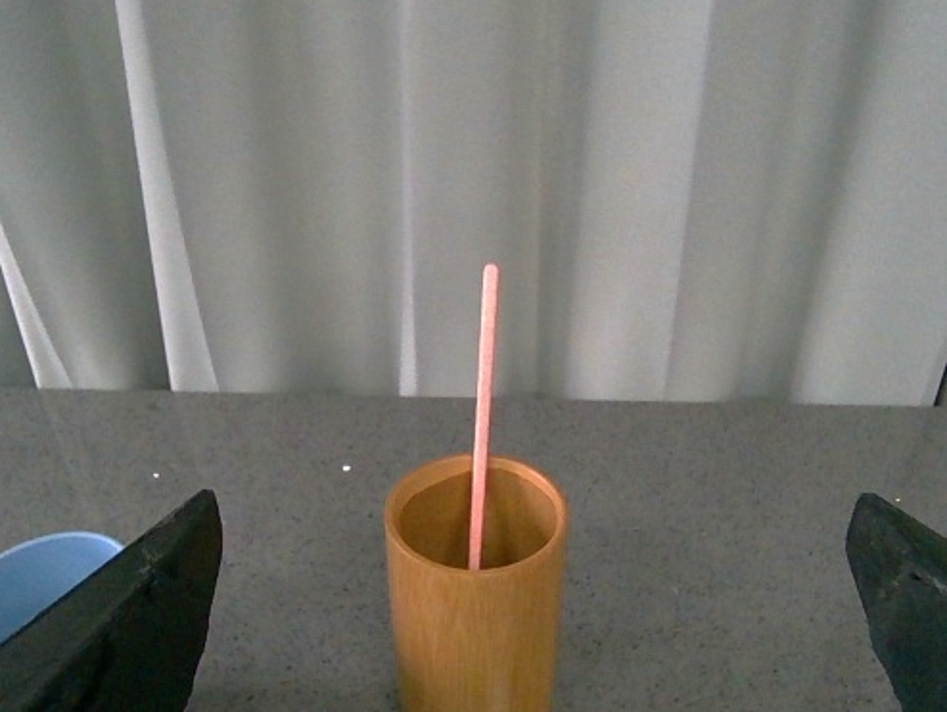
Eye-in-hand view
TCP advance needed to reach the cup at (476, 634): 14.0 centimetres
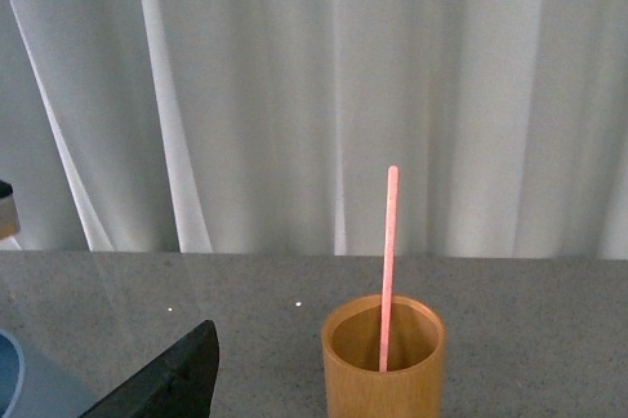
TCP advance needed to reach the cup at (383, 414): 13.9 centimetres
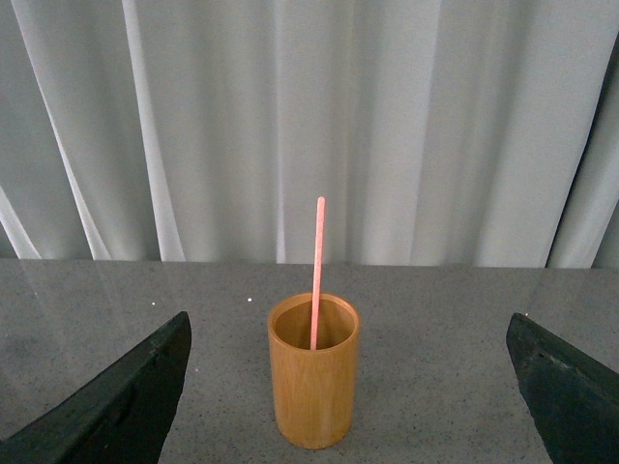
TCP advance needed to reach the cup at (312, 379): 14.1 centimetres
